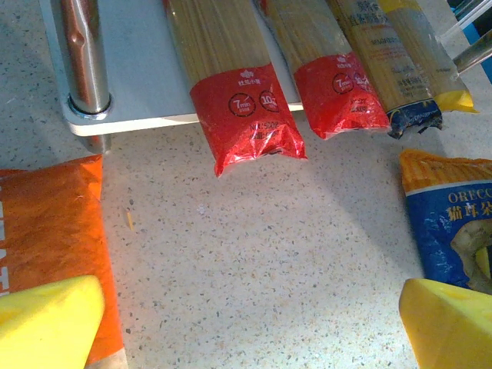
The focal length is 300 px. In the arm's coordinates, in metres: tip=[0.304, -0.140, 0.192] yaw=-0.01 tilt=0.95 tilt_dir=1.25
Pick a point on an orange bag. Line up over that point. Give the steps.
Orange bag: pixel (51, 230)
Spot straight below the gripper: (165, 307)
Gap right in the image ≈ -0.086 m
Gap up in the image ≈ 0.044 m
Image right, in the arm's axes = (cos(yaw), sin(yaw)) = (cos(-0.01), sin(-0.01)) = (1.000, -0.010)
Image up, in the arm's axes = (-sin(yaw), cos(yaw)) = (0.010, 1.000)
Move = gap right × image right + gap up × image up = -0.086 × (1.000, -0.010) + 0.044 × (0.010, 1.000) = (-0.086, 0.045) m
Target = tip + move = (0.304, -0.140) + (-0.086, 0.045) = (0.218, -0.095) m
Length of the move = √((-0.086)² + 0.045²) = 0.097 m
Lined up to begin with (within 0.02 m)? 0.097 ≥ 0.02, so no
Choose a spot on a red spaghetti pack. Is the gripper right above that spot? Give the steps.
Red spaghetti pack: pixel (340, 101)
Spot straight below the gripper: (165, 307)
Gap right in the image ≈ 0.123 m
Gap up in the image ≈ 0.173 m
Image right, in the arm's axes = (cos(yaw), sin(yaw)) = (cos(-0.01), sin(-0.01)) = (1.000, -0.010)
Image up, in the arm's axes = (-sin(yaw), cos(yaw)) = (0.010, 1.000)
Move = gap right × image right + gap up × image up = 0.123 × (1.000, -0.010) + 0.173 × (0.010, 1.000) = (0.125, 0.172) m
Target = tip + move = (0.304, -0.140) + (0.125, 0.172) = (0.429, 0.032) m
Length of the move = √(0.125² + 0.172²) = 0.213 m
Lined up (within 0.02 m)? 0.213 ≥ 0.02, so no
